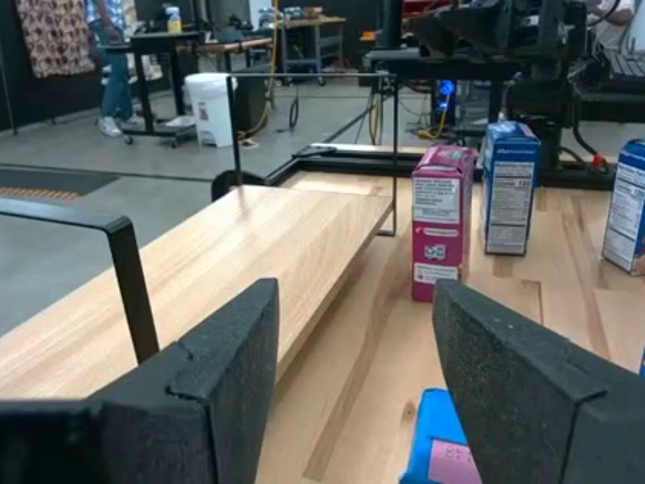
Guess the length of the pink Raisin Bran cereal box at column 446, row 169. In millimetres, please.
About 115 millimetres.
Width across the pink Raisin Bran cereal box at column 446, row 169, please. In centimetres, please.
Roughly 4.3 centimetres.
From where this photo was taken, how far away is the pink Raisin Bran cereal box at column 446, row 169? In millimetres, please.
It's about 392 millimetres away.
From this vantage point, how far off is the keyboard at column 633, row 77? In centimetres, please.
Depth: 96.0 centimetres.
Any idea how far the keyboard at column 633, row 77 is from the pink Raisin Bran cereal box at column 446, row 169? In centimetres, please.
Looks like 80.4 centimetres.
